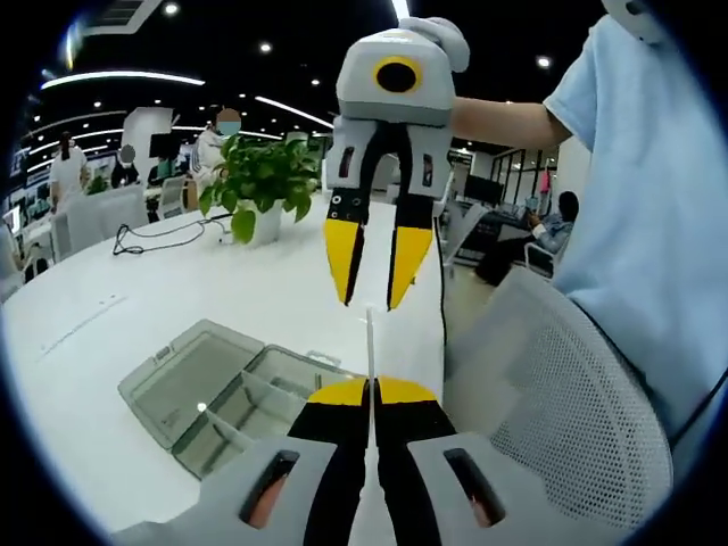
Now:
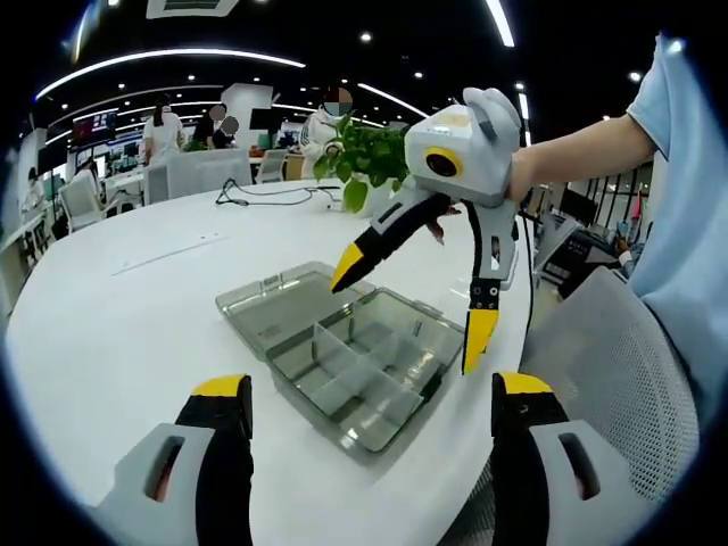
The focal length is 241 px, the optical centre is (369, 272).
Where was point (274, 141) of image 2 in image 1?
[173, 168]
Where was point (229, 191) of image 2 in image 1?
[123, 239]
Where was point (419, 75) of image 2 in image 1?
[315, 82]
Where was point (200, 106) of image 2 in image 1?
[105, 135]
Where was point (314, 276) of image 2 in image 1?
[205, 338]
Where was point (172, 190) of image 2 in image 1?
[74, 243]
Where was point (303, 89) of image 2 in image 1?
[201, 108]
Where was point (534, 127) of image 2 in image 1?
hidden
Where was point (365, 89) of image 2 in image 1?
[263, 102]
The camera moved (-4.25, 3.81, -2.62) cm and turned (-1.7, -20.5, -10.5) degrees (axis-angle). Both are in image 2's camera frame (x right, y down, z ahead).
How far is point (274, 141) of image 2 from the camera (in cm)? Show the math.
Match in image 1: (173, 168)
Lens distortion: too large to triangulate
Depth ≈ 323.1 cm
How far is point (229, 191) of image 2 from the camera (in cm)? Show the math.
Match in image 1: (123, 239)
Lens distortion: too large to triangulate
Depth ≈ 83.7 cm
